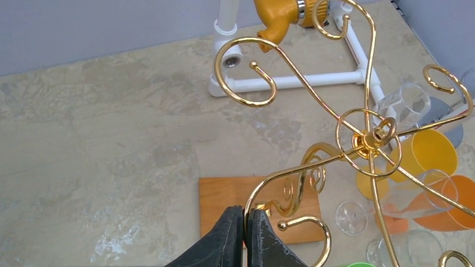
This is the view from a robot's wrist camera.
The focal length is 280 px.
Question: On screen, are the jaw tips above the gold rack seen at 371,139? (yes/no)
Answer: no

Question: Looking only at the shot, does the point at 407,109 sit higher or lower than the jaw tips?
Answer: higher

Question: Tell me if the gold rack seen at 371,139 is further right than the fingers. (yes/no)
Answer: yes

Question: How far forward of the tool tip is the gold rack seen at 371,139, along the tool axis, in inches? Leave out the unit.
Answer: 2.5

